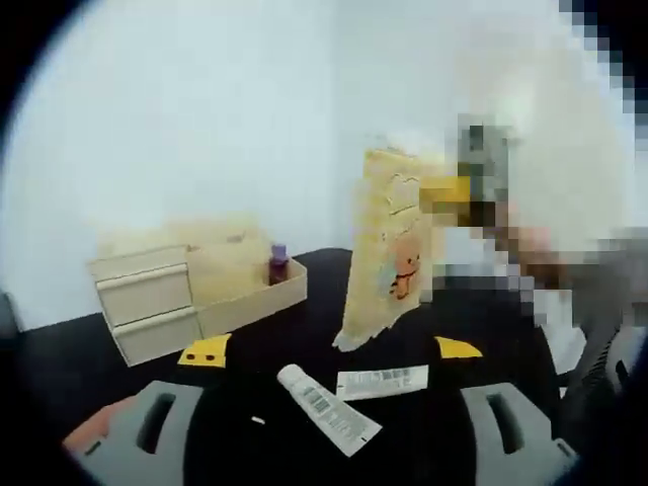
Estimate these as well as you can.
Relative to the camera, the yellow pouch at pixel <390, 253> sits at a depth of 15.0 centimetres.
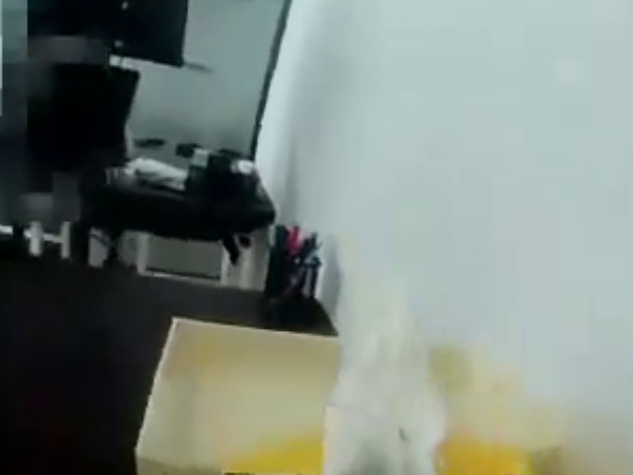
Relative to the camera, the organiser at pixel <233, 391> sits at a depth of 23.2 centimetres.
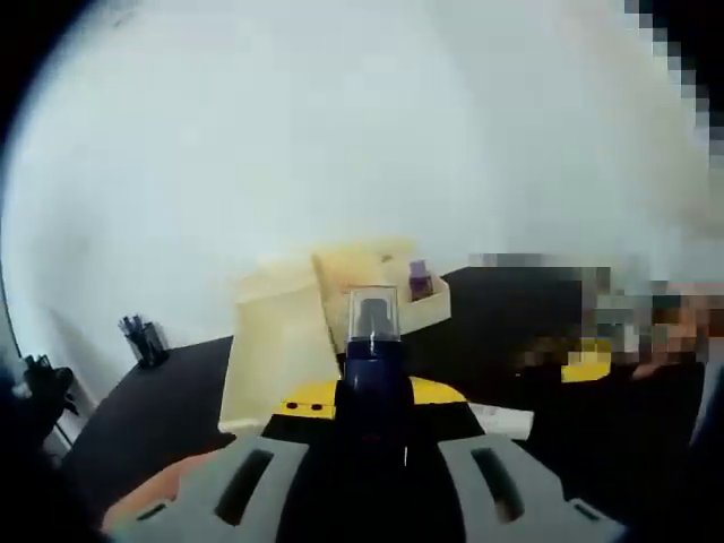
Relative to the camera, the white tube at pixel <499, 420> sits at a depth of 15.7 centimetres.
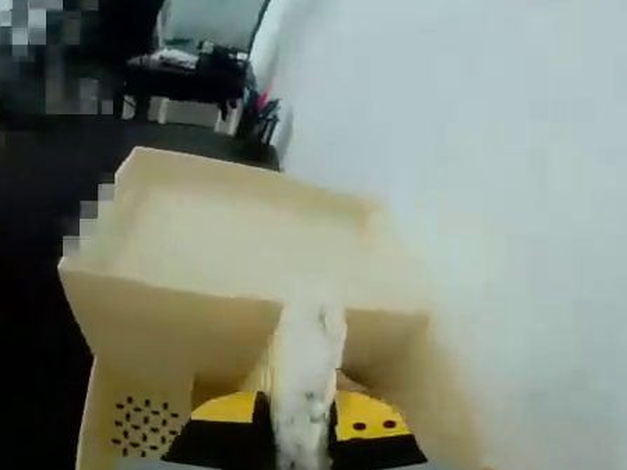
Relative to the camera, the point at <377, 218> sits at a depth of 26.4 centimetres.
